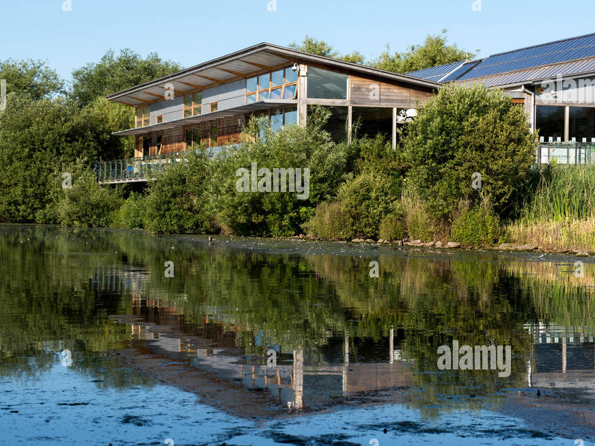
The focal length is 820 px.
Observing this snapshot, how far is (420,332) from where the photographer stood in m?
9.86

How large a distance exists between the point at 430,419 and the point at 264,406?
1248 mm

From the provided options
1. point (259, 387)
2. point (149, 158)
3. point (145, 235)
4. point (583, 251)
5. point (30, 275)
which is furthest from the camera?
point (149, 158)

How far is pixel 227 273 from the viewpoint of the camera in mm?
17960

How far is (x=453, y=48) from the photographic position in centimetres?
7460

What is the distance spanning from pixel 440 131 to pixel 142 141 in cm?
3707

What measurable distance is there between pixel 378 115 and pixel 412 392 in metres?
35.1

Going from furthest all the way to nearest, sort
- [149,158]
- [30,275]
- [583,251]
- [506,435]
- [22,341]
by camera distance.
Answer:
[149,158] > [583,251] > [30,275] > [22,341] > [506,435]

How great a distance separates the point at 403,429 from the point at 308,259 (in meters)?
16.8

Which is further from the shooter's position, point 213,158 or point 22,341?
point 213,158

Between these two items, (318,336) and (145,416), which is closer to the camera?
(145,416)

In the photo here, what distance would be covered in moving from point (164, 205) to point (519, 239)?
63.0ft

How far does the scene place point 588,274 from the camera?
59.2ft

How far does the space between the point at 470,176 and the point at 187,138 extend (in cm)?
2998

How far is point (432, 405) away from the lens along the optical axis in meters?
6.38

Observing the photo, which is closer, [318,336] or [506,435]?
[506,435]

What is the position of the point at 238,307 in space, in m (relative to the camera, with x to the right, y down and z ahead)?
(-0.87, 1.25, 12.24)

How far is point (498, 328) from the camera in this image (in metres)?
10.2

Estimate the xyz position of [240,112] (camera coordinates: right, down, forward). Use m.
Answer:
(-3.03, -5.92, 43.96)

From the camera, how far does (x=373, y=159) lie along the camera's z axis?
32.6 meters

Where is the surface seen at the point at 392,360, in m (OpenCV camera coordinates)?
(0.92, 1.34, 8.06)

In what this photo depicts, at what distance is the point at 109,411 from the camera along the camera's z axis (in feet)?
19.7

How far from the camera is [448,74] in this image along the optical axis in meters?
50.9
